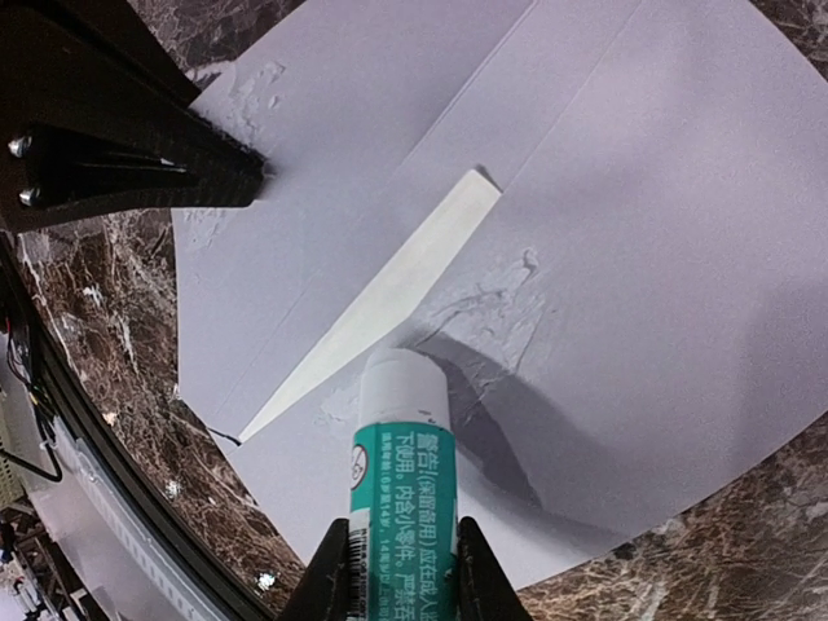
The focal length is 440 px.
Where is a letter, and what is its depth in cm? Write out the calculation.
Location: (390, 298)
Edges: (353, 301), (388, 332)
Size in the image = √((388 − 353)² + (332 − 301)²) = 47 px
True size ≈ 1.3 cm
Distance from the camera = focal length × true size / size in the image = 440 × 1.3 / 47 = 12.2 cm
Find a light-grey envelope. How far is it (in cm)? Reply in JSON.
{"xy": [647, 194], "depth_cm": 8.0}
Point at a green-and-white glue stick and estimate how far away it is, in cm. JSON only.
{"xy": [403, 453], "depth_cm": 8.3}
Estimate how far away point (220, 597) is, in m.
0.210
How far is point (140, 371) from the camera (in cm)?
19.3
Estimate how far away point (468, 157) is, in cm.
9.7
